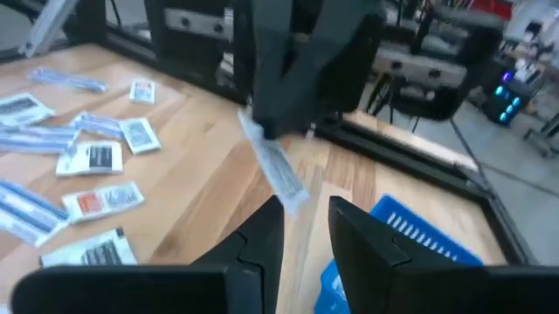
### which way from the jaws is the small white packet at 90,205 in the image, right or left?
left

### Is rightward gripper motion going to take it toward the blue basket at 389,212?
yes

